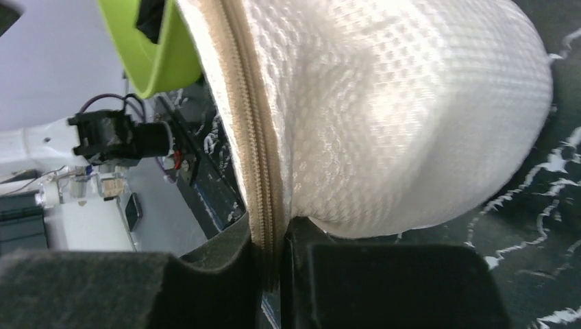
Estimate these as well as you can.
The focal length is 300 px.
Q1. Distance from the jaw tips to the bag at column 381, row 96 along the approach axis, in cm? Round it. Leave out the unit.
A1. 1

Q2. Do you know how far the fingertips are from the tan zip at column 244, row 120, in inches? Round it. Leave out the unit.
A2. 3

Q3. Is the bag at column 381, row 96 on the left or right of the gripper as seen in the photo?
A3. right

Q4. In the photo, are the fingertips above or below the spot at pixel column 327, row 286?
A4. above

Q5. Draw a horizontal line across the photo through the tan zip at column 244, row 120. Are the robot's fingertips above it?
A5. no

